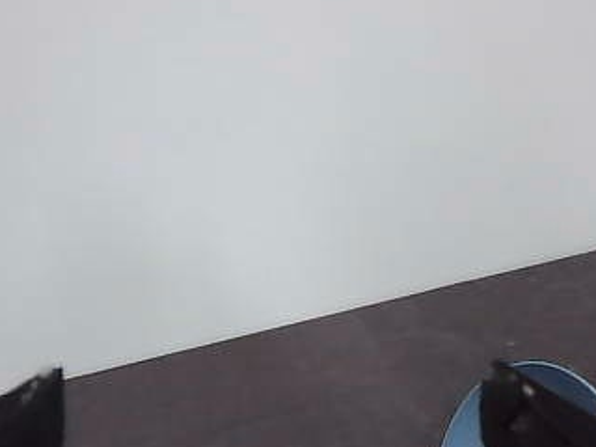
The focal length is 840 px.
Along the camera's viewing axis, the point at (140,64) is 80.5 centimeters out.
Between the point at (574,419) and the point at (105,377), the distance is 83.2 centimeters.
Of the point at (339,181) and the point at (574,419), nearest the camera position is the point at (574,419).
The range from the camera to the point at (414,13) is 86.6 centimeters.
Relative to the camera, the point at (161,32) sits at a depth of 80.0 centimeters.
